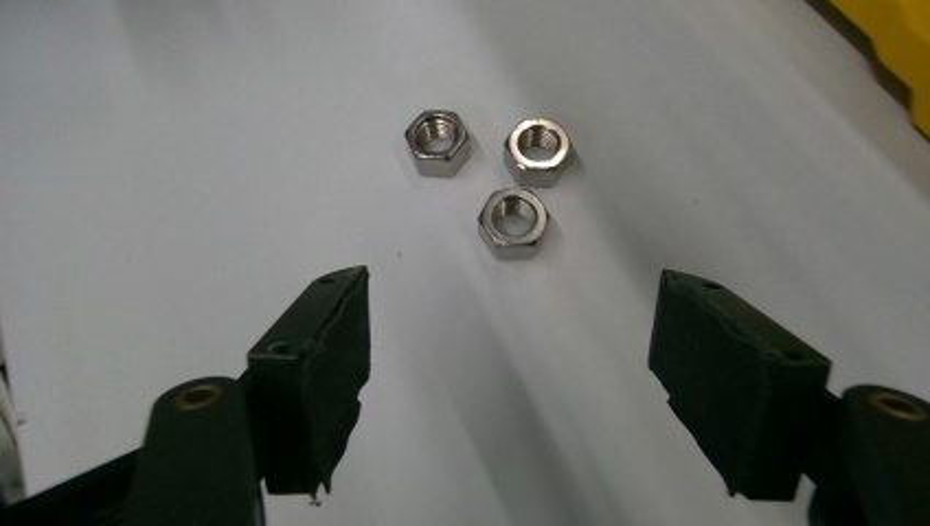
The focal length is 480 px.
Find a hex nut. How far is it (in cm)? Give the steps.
Location: (514, 213)
Endpoints: (479, 224), (547, 224)
Size in pixels = 547 - 479 = 68 px
True size ~ 2.2 cm
Depth = focal length * true size / size in pixels = 480 * 2.2 / 68 = 15.5 cm
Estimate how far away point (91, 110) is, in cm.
20.3
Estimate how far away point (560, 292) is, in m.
0.16
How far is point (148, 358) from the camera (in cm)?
16.2
